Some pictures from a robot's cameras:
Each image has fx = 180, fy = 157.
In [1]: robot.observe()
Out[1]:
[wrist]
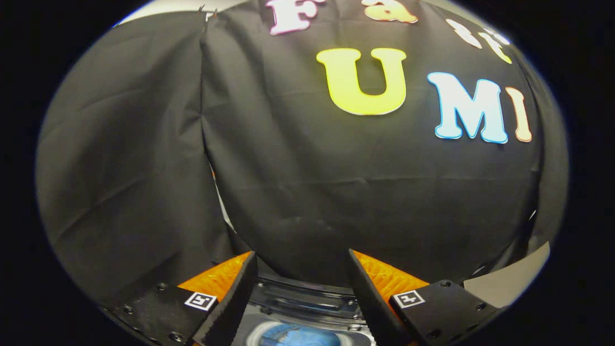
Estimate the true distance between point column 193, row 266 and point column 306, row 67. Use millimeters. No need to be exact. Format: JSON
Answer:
{"result_mm": 1020}
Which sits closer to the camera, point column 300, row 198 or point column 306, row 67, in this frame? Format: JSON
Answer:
{"result": "point column 306, row 67"}
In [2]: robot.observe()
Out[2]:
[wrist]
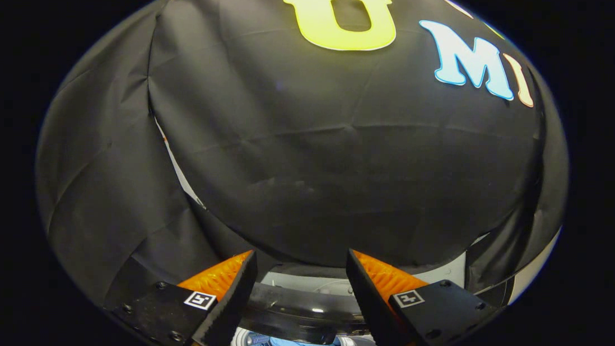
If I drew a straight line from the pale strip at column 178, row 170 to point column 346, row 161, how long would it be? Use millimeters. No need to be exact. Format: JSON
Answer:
{"result_mm": 583}
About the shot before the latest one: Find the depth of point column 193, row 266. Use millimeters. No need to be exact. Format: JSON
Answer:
{"result_mm": 566}
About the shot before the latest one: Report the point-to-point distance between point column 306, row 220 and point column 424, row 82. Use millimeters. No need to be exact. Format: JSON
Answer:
{"result_mm": 809}
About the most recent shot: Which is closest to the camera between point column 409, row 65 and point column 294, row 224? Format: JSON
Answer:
{"result": "point column 409, row 65"}
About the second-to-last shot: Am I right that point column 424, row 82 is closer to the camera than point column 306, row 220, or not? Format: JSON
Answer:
{"result": true}
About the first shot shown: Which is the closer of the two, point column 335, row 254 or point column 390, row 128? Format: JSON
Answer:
{"result": "point column 390, row 128"}
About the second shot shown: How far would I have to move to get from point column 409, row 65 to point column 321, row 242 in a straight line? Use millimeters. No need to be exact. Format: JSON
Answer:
{"result_mm": 900}
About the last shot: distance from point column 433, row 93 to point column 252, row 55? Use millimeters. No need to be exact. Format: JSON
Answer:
{"result_mm": 545}
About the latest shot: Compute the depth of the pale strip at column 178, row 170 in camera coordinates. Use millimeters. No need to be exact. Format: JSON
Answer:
{"result_mm": 532}
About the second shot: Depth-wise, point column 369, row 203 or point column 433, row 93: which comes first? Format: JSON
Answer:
{"result": "point column 433, row 93"}
